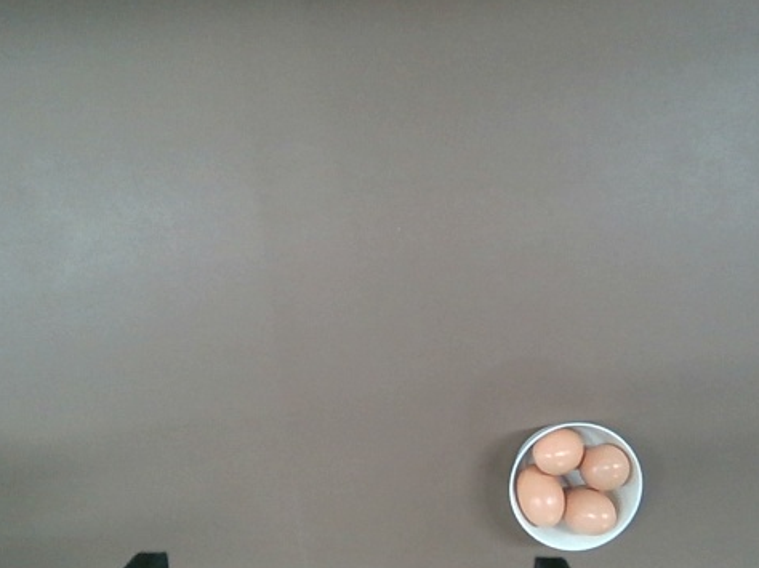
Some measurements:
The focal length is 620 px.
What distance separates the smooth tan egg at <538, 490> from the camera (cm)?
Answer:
55.2 centimeters
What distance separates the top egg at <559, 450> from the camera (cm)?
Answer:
54.5 centimeters
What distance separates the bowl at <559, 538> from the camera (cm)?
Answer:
55.6 centimeters
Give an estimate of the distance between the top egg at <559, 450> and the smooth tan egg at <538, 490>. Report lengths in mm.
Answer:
41 millimeters
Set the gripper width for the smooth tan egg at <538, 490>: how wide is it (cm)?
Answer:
4.2 centimeters
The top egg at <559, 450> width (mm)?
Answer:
46 millimeters
